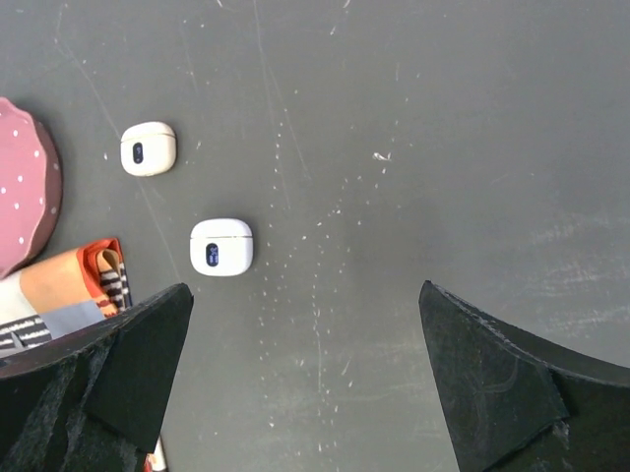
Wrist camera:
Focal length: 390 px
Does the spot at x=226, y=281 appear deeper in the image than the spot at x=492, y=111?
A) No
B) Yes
B
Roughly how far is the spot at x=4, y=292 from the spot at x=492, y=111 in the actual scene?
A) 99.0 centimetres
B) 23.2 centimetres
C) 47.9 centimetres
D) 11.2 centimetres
C
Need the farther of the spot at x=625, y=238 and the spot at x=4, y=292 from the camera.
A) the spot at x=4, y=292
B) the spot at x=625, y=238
A
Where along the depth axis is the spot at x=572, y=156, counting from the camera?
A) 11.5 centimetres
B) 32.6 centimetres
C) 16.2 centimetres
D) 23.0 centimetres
D
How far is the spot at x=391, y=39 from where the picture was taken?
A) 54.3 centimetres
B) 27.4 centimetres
B
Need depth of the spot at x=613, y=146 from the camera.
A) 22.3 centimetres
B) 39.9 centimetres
A
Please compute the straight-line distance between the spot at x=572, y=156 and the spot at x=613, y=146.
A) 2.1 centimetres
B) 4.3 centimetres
A
